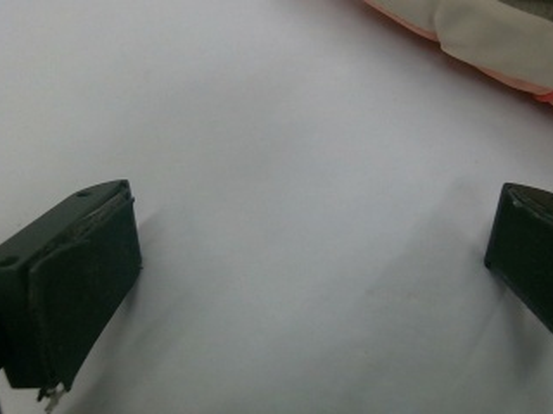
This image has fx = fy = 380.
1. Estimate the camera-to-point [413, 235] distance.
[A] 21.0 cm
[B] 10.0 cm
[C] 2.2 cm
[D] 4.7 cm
B
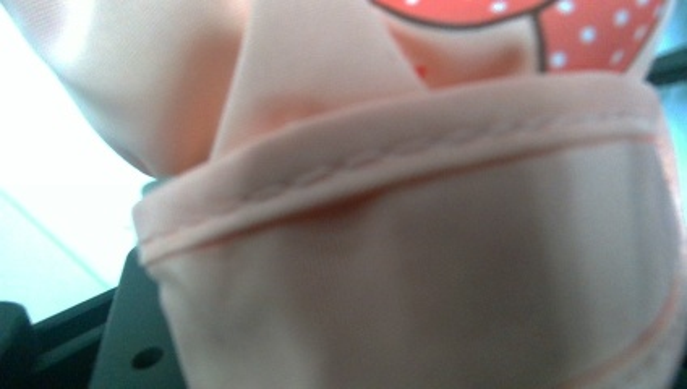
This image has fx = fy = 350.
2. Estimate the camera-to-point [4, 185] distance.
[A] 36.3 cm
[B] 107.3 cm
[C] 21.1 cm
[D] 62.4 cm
C
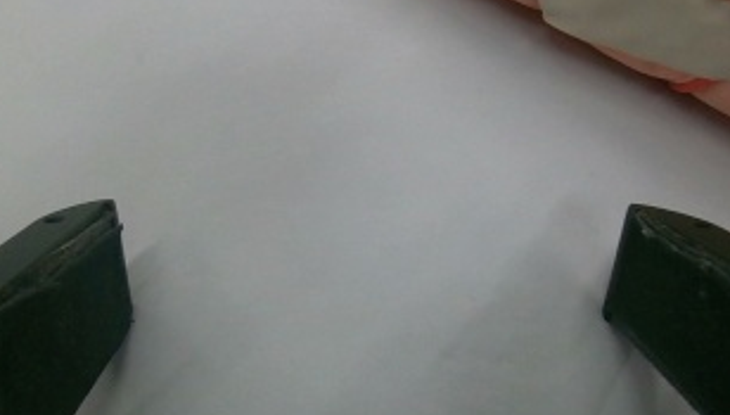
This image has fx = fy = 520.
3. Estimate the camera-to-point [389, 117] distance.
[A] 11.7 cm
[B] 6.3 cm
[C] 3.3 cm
A
